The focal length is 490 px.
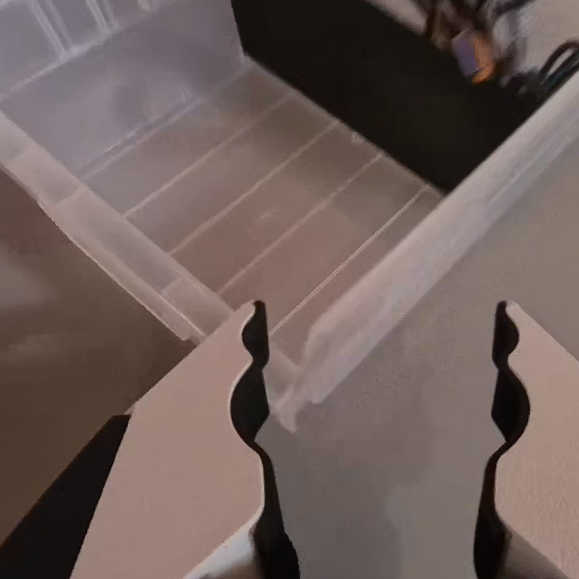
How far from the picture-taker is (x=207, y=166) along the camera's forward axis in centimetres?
29.4

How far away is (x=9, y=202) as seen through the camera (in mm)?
293

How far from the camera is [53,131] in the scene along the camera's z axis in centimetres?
31.0

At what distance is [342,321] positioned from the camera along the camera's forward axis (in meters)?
0.134

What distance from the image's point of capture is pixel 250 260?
10.27 inches

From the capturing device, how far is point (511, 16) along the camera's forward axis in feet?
0.577

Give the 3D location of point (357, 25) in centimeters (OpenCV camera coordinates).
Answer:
(3.4, -11.7, 23.5)

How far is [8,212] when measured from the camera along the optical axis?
29.0cm

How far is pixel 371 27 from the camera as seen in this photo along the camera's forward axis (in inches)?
9.00

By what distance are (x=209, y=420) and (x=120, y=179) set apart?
0.752ft

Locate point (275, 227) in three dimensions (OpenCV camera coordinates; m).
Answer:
(-0.003, -0.030, 0.270)

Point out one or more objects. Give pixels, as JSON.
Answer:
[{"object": "clear bin", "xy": [494, 199]}]
